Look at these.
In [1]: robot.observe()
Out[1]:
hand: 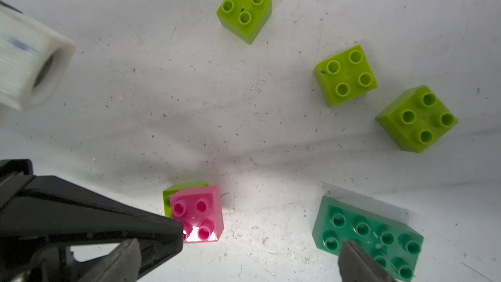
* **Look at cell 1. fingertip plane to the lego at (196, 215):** 4.9 centimetres
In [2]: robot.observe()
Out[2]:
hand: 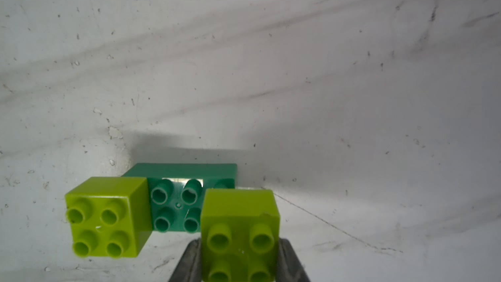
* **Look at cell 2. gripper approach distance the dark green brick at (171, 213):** 2.5 centimetres
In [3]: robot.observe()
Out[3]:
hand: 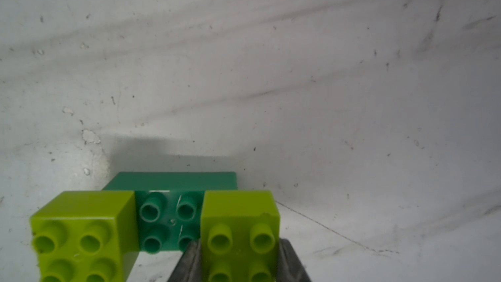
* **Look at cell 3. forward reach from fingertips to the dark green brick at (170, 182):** 2.1 centimetres
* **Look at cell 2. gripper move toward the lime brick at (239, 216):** left: 0.1 centimetres, then up: 2.1 centimetres, then back: 0.1 centimetres
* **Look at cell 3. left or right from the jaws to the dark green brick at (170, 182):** left
